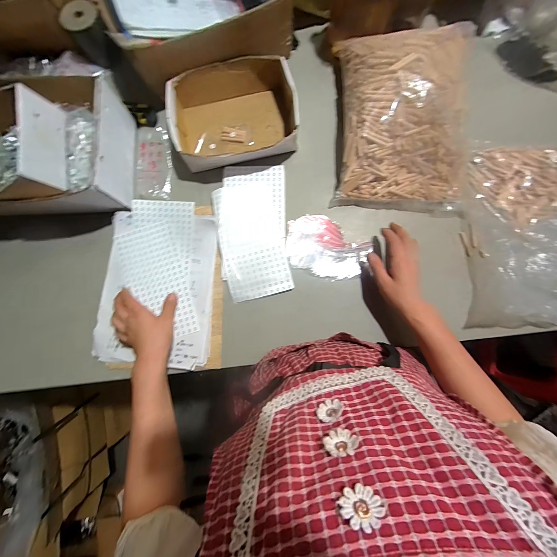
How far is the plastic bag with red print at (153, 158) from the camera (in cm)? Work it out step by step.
Edge pixels: (155, 127), (151, 199)
Real size ≈ 15.1 cm
Apparent size = √((155 - 151)² + (199 - 127)²) = 72 px
Focal length ≈ 240 px
Distance from the camera = focal length · real size / apparent size = 240 · 15.1 / 72 = 50.3 cm
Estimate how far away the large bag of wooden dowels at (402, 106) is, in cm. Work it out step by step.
Edge pixels: (406, 29), (407, 211)
Real size ≈ 35.2 cm
Apparent size = √((407 - 406)² + (211 - 29)²) = 182 px
Distance from the camera = focal length · real size / apparent size = 240 · 35.2 / 182 = 46.4 cm
